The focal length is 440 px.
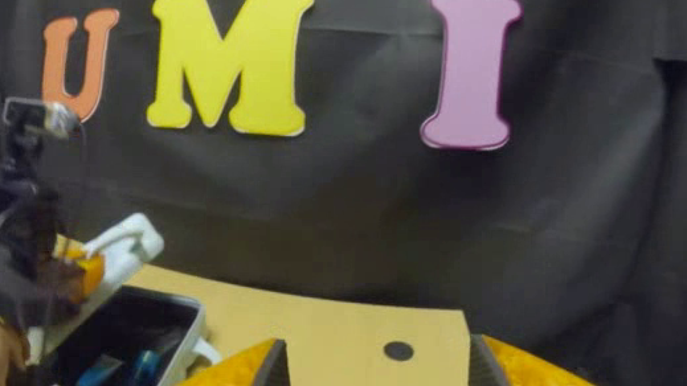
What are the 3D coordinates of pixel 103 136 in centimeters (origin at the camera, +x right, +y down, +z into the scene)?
(-57.2, -14.1, 85.3)

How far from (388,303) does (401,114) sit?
0.437 m

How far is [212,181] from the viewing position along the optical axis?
0.800m

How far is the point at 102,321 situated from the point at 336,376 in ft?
1.440

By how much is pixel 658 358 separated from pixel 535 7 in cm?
86.4

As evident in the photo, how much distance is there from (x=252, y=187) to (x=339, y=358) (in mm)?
396

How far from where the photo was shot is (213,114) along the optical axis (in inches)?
30.28

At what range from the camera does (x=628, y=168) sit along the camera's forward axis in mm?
680

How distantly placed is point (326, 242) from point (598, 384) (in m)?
0.799

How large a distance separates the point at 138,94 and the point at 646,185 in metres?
1.114

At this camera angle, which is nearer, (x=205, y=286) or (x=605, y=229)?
(x=605, y=229)

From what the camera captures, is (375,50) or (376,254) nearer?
(375,50)

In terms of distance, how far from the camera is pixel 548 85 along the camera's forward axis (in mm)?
662

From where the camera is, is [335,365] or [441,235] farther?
[441,235]

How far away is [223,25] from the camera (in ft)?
2.369

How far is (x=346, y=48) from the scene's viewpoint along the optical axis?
68.3 cm

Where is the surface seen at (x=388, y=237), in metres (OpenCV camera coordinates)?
(0.085, 0.097, 0.781)

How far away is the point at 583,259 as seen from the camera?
2.452ft

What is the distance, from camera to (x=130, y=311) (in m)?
0.663

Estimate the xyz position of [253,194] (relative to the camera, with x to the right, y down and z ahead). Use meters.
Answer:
(-0.175, 0.005, 0.789)

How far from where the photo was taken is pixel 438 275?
79.2cm
